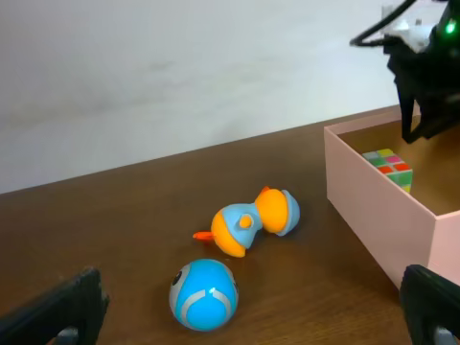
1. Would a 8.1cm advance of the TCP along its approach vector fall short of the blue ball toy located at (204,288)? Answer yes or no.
yes
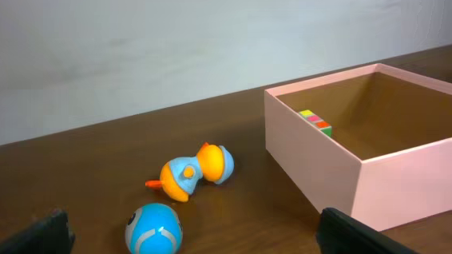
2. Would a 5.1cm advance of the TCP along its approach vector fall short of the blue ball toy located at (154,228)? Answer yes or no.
yes
